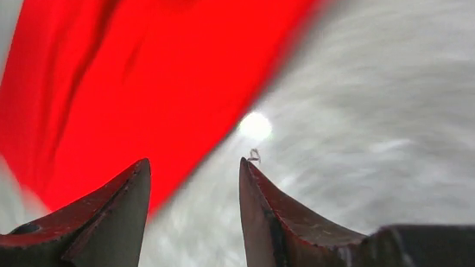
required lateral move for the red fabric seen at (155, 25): left
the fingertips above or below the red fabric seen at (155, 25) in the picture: below
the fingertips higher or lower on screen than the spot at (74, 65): lower
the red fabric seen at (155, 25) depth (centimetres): 26.6
